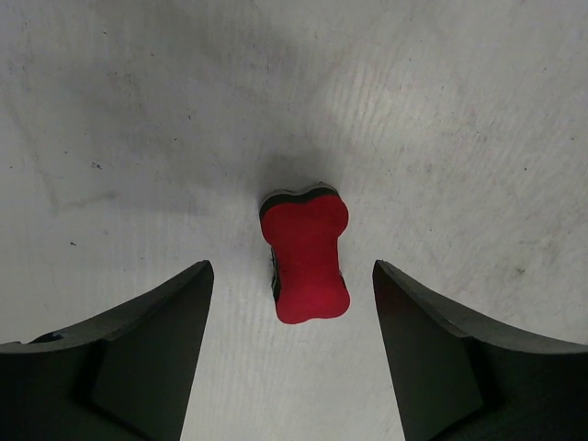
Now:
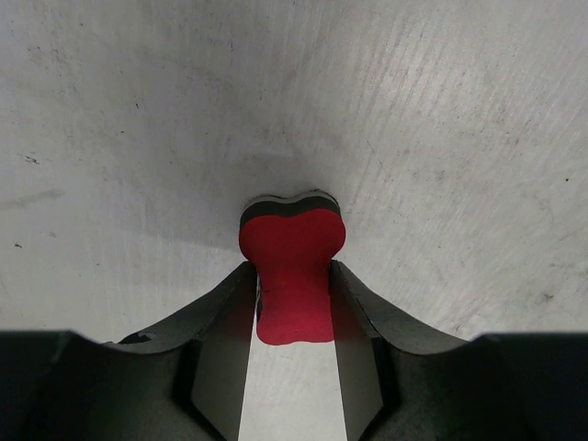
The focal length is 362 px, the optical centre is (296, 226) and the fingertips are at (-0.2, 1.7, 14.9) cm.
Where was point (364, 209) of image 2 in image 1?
[369, 199]
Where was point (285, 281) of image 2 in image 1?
[299, 262]
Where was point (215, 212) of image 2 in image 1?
[247, 206]
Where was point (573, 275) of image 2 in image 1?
[539, 250]
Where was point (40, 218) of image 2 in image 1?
[96, 217]
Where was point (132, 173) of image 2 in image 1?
[180, 174]
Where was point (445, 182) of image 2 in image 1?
[432, 174]
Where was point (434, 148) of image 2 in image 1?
[423, 146]
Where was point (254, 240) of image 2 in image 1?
[273, 227]
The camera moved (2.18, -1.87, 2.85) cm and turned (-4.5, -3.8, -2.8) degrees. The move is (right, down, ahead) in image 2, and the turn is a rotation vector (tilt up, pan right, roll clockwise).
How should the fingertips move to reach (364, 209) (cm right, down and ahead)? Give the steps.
Match in image 1: (369, 199)
Lens distortion: small
Corrected for the turn = (369, 199) rotated by (4.5, 3.8, 2.8) degrees = (397, 174)
Shift in y = 174 − 209 = -35 px
Pixels from centre = 174 − 226 = -52 px
Depth = (focal length × move down − pixels from centre × move ahead) / shift = (362 × (-1.87) − (-52) × 2.85) / (-35) = (-676.94 − (-148.2)) / (-35) = -528.74 / (-35) = 15.1 cm
Right of the camera = (x − centre x) × depth / focal length = (364 − 296) × 15.1 / 362 = 2.8 cm
Down from the camera = (y − centre y) × depth / focal length = (209 − 226) × 15.1 / 362 = -0.7 cm
Offset = (right, down, depth) − fingertips = (2.8, -0.7, 15.1) − (-0.2, 1.7, 14.9) = (3.0, -2.4, 0.2) cm
Would closing now pinch that exact spot? no
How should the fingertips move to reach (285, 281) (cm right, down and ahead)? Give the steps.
Match in image 1: (299, 262)
Lens distortion: small
Corrected for the turn = (299, 262) rotated by (4.5, 3.8, 2.8) degrees = (322, 234)
Shift in y = 234 − 281 = -47 px
Pixels from centre = 234 − 226 = 8 px
Depth = (focal length × move down − pixels from centre × move ahead) / shift = (362 × (-1.87) − 8 × 2.85) / (-47) = (-676.94 − 22.8) / (-47) = -699.74 / (-47) = 14.9 cm
Right of the camera = (x − centre x) × depth / focal length = (285 − 296) × 14.9 / 362 = -0.5 cm
Down from the camera = (y − centre y) × depth / focal length = (281 − 226) × 14.9 / 362 = 2.3 cm
Offset = (right, down, depth) − fingertips = (-0.5, 2.3, 14.9) − (-0.2, 1.7, 14.9) = (-0.3, 0.6, 0.0) cm
Would closing now pinch that exact spot? yes
